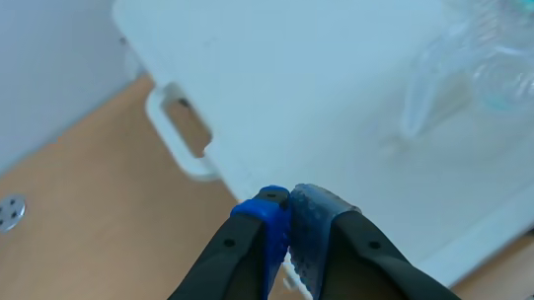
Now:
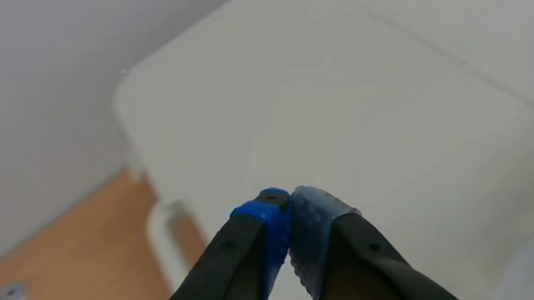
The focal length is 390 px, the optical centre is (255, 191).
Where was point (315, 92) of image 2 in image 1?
[286, 0]
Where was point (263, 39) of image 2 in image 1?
out of view
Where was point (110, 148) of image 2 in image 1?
[100, 72]
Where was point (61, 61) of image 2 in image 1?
out of view
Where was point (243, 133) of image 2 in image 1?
[226, 33]
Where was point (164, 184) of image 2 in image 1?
[160, 73]
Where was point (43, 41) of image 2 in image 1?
out of view
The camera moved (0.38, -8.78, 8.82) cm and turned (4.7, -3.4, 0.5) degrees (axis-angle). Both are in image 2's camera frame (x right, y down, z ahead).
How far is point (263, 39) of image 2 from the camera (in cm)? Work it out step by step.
Same point in image 1: out of view, so can't triangulate
Depth by eye ≈ 42.7 cm
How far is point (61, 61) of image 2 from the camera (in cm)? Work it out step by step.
Same point in image 1: out of view, so can't triangulate
Depth by eye ≈ 54.5 cm
